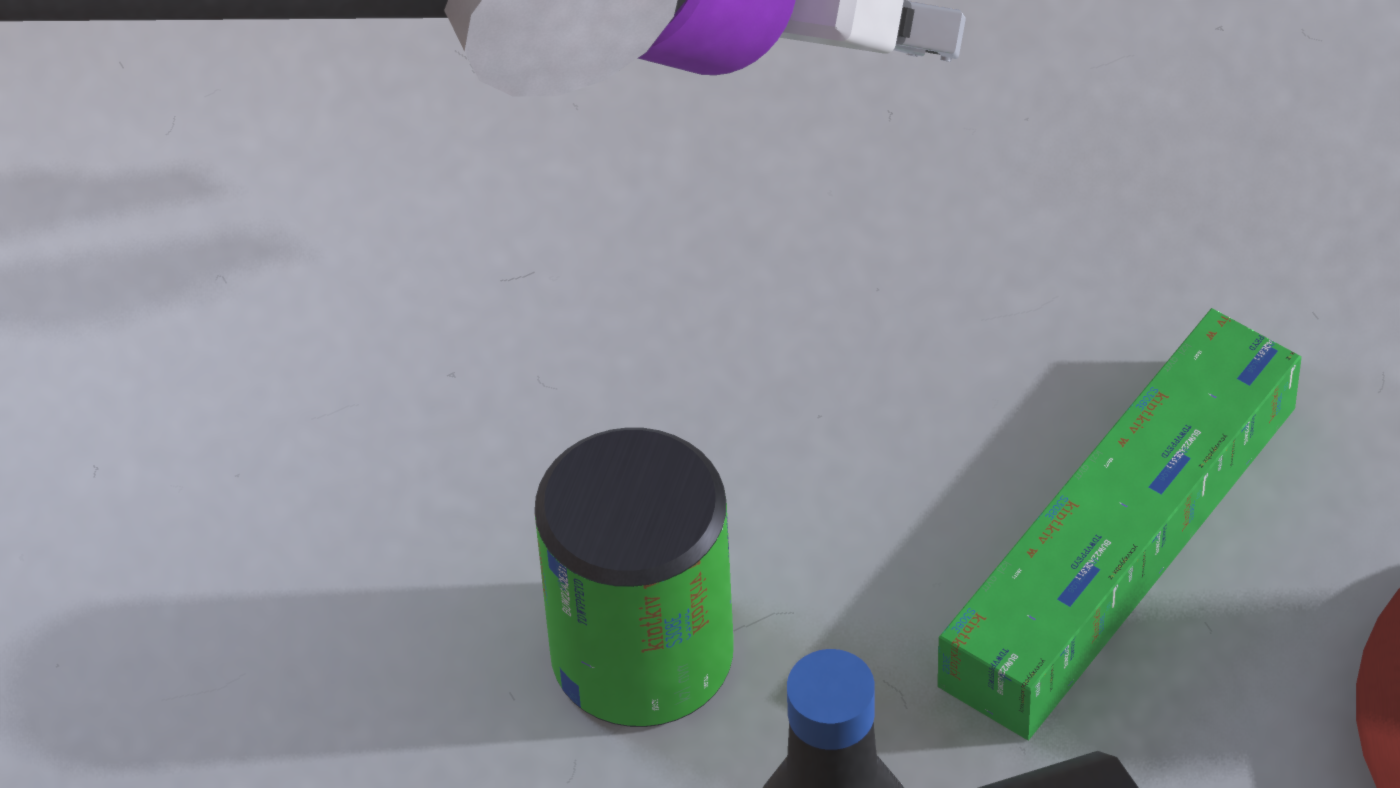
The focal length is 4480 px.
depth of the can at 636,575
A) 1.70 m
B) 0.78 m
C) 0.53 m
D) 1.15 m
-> A
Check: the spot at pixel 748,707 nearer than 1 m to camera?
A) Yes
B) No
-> B
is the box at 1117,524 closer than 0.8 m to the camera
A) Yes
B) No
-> B
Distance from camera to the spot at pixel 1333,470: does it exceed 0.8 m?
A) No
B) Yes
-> B
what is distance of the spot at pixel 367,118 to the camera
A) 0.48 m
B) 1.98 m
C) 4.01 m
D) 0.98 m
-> B
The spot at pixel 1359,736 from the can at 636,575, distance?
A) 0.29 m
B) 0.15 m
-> A
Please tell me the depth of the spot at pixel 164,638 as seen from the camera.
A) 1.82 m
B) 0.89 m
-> A
